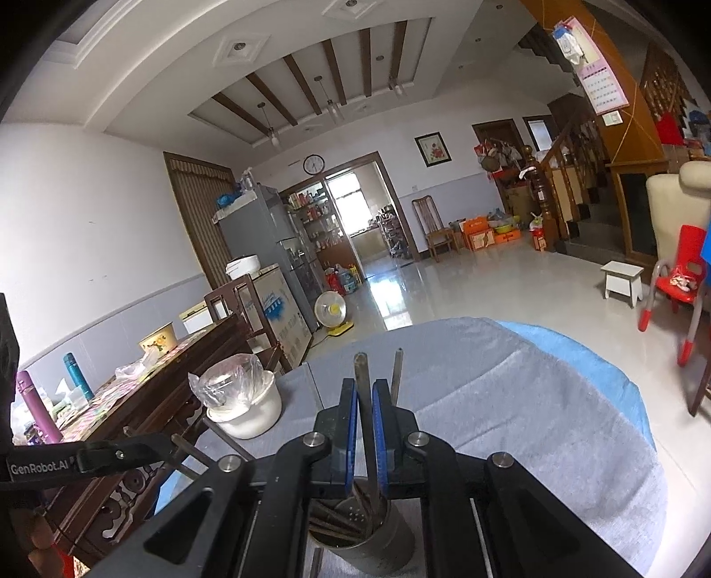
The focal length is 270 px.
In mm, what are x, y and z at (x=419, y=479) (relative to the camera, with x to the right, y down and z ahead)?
(17, 48, 67)

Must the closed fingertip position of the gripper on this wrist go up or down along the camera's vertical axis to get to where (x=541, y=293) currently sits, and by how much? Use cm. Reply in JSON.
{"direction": "up", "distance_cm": 19.8}

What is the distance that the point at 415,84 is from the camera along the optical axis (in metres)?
3.05

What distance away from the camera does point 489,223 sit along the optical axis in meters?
3.83

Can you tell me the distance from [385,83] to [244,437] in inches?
175.38

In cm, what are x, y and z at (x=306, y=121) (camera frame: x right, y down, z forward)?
(-81.0, -294.9, 337.7)

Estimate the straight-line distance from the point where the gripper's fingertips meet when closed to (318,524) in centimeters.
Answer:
16.3

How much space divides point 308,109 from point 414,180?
2.13 metres

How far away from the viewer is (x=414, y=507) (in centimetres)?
25.9

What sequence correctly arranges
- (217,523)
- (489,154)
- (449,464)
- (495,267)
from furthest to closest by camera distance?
1. (489,154)
2. (495,267)
3. (449,464)
4. (217,523)

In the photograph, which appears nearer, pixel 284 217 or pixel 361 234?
pixel 284 217

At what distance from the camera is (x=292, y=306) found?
2691 mm

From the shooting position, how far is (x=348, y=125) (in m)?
3.94

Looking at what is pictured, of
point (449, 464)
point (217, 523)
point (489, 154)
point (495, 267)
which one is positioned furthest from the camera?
point (489, 154)

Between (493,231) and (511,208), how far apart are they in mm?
831

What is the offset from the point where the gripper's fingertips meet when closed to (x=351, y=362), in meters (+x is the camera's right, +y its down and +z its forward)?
(-0.021, 0.088, 0.561)

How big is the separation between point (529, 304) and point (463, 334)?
1599 millimetres

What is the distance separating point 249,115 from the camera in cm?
261.2

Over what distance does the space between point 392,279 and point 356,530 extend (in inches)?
162.07

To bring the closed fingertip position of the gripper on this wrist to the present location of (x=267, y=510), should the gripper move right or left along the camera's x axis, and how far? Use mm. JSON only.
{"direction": "left", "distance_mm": 24}

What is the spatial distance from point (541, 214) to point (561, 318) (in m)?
1.73

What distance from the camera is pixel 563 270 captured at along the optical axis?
1.99 m

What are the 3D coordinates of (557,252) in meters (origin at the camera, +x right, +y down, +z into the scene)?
(2.236, -0.685, 2.427)

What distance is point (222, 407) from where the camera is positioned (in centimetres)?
47.9

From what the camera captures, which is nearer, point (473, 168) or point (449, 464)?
point (449, 464)

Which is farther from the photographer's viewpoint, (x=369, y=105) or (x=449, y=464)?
(x=369, y=105)

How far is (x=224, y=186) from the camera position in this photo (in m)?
3.24
